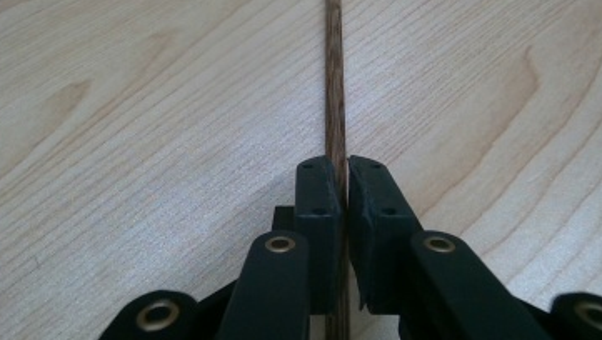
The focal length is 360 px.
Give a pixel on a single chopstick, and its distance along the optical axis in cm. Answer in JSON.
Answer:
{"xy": [334, 67], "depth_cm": 13.2}

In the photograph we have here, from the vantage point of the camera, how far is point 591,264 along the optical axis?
106mm

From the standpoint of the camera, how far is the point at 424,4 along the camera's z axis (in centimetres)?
14.3

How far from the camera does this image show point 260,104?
0.126 m

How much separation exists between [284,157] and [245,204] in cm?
2.0

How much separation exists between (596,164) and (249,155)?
4.50 inches

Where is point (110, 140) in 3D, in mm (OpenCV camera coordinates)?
(-64, -10, 121)

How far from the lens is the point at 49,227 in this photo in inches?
4.34

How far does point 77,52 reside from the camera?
134 mm

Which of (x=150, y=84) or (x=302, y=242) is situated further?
(x=150, y=84)

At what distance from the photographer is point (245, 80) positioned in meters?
0.130

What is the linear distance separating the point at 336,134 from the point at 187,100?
53 mm

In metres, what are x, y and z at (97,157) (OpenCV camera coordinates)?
(-0.067, -0.004, 0.119)

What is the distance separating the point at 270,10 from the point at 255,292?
4.60 inches

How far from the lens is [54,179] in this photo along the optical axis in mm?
116

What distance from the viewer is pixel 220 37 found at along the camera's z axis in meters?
0.137

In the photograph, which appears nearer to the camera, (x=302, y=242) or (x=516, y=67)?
(x=302, y=242)

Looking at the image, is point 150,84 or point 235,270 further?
point 150,84
